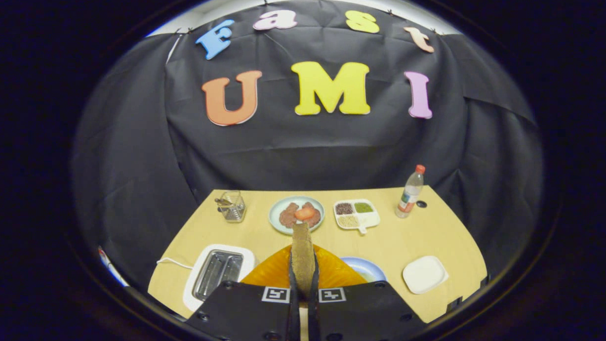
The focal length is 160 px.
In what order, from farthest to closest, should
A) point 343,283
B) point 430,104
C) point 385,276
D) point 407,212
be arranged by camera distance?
point 430,104 > point 407,212 > point 385,276 > point 343,283

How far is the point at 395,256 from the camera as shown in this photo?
0.348 meters

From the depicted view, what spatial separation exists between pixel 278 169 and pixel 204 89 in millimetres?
652

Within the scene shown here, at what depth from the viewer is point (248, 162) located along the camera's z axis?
2.597ft

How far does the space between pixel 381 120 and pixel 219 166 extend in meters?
0.887

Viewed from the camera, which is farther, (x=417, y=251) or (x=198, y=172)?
(x=198, y=172)

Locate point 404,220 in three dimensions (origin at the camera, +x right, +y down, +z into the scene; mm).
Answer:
(383, 215, 485)

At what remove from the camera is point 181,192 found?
70.3 cm

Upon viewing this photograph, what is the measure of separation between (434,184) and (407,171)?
28.9 centimetres

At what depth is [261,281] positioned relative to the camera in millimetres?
68

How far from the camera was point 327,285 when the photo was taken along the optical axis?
0.065 metres

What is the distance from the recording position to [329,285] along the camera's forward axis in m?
0.066

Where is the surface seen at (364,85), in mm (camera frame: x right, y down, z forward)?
(285, -471, 613)

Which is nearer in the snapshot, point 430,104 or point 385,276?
point 385,276

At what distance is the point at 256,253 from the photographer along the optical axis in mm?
409

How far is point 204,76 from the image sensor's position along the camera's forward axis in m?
0.560

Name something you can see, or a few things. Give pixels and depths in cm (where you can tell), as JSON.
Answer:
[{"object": "light blue plate", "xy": [368, 269], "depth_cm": 31.5}, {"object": "pale plate", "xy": [280, 227], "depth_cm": 50.9}, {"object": "glass jar", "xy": [231, 206]}, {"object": "orange plate", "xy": [334, 274]}, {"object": "red-capped bottle", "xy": [410, 192], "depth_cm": 45.1}, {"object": "small white dish", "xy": [424, 274]}]

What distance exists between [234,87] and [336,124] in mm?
546
